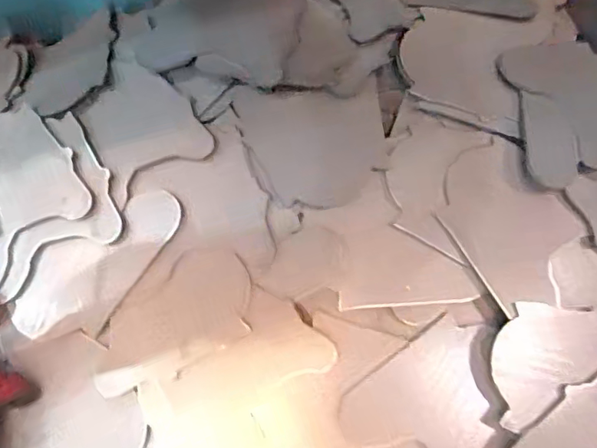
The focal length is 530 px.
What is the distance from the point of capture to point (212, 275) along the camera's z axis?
0.415 metres

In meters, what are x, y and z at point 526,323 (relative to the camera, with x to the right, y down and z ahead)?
(0.173, 0.075, 0.400)

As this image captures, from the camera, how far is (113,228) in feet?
1.373

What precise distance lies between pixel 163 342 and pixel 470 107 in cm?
31.9

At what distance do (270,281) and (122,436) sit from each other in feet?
0.523

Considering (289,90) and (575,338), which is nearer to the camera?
(575,338)

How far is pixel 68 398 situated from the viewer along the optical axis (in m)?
0.404

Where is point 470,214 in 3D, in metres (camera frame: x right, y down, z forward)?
(0.139, -0.008, 0.425)

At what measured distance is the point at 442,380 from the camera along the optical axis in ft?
1.335

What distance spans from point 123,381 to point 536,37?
0.462 meters

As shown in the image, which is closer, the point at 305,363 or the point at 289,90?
the point at 305,363

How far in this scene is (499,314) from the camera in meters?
0.407

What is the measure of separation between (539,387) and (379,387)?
11.7 cm

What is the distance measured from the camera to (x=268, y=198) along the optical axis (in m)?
0.429

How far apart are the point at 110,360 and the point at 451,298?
26.9 cm

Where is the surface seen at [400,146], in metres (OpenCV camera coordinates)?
(0.087, -0.067, 0.451)

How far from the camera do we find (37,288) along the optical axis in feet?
1.368

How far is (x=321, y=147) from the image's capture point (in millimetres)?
433

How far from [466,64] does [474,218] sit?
5.54 inches

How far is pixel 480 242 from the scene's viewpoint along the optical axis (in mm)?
418
